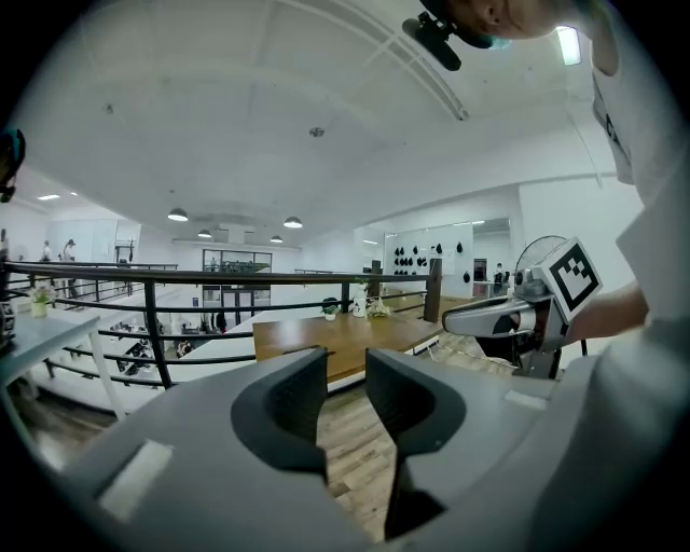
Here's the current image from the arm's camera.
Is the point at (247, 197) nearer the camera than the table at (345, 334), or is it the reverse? The table at (345, 334).
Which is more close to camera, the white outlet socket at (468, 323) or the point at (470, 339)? Not in frame.
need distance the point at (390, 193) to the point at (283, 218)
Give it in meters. 4.22 m.
